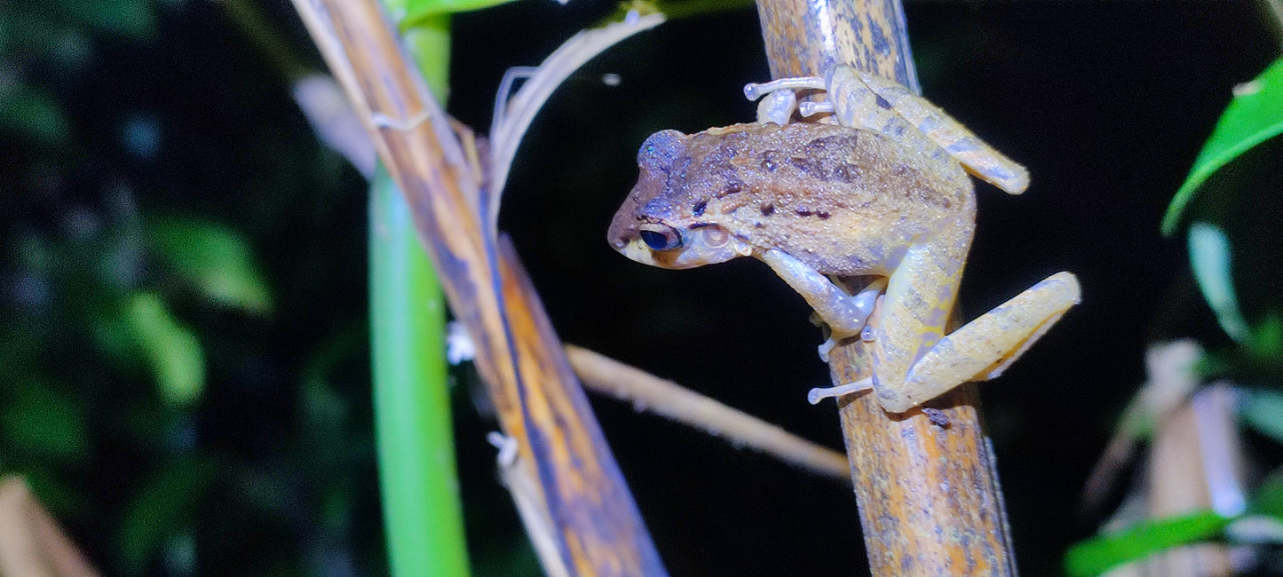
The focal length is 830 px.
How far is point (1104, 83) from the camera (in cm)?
12.0
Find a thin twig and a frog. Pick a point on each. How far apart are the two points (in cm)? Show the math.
Thin twig: pixel (702, 412), depth ≈ 10.0 cm
Frog: pixel (845, 224), depth ≈ 8.8 cm
Offset in the image plane ≈ 2.6 cm
Depth offset = 10.0 - 8.8 = 1.2 cm
Total distance = √(offset in the image plane² + depth offset²) = √(2.6² + 1.2²) = 2.9 cm
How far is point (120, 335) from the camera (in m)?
0.118
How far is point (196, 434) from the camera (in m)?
0.134
